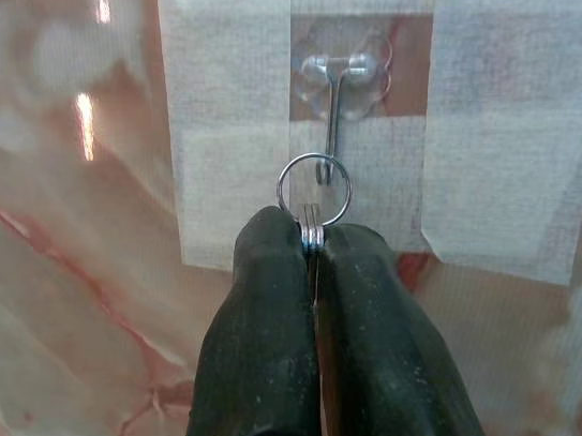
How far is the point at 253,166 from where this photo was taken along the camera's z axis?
0.363 ft

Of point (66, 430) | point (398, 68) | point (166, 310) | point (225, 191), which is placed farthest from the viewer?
point (66, 430)

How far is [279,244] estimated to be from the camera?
95 millimetres

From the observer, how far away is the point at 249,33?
0.326ft

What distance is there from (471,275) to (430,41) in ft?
0.18

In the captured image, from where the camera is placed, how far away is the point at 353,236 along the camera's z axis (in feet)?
0.33

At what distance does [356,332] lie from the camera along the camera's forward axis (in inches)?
2.49

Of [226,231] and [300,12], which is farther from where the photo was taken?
[226,231]

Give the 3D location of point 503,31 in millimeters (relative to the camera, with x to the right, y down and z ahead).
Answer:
(42, -37, 87)

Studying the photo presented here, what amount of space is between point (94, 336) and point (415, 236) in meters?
0.12

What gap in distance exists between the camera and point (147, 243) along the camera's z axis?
0.13 meters

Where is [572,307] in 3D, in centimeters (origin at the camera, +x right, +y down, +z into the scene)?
(6.6, 2.1, 10.4)

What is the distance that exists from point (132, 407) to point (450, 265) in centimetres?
12.8

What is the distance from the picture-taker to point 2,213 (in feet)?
0.47

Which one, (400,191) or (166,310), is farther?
(166,310)

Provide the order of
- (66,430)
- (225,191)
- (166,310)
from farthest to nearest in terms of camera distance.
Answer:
1. (66,430)
2. (166,310)
3. (225,191)

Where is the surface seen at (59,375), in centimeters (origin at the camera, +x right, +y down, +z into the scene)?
(-9.1, 6.2, 16.7)

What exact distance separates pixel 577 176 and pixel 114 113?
11.3 centimetres

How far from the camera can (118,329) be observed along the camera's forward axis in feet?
0.49

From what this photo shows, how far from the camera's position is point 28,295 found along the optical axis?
155 millimetres

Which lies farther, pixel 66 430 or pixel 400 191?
pixel 66 430

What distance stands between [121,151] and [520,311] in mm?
112

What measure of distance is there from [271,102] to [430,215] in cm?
4.6
